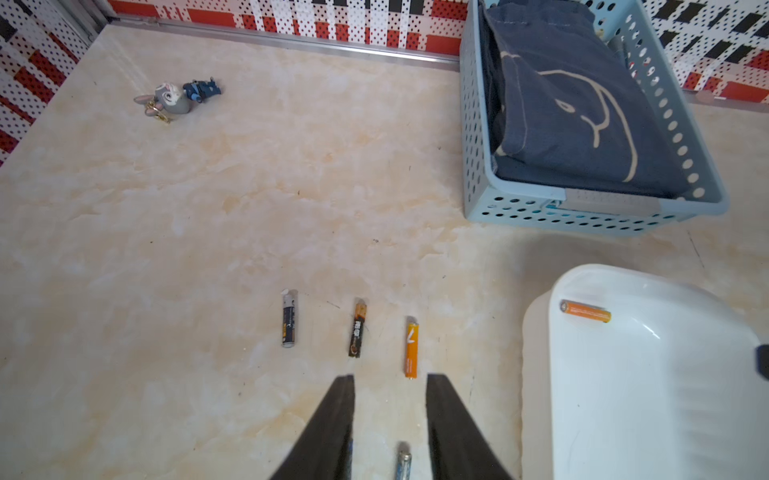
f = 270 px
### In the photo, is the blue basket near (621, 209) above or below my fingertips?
Above

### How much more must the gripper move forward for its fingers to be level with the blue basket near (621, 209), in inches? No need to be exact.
6in

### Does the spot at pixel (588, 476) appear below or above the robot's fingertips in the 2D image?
Below

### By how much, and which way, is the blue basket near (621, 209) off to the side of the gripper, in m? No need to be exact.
Right by 0.19m

